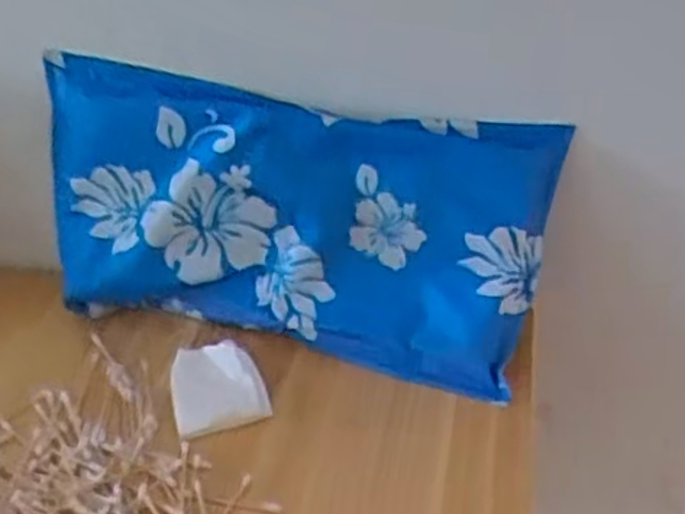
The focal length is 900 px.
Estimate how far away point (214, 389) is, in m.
0.639
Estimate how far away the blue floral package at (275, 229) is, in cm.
65.0
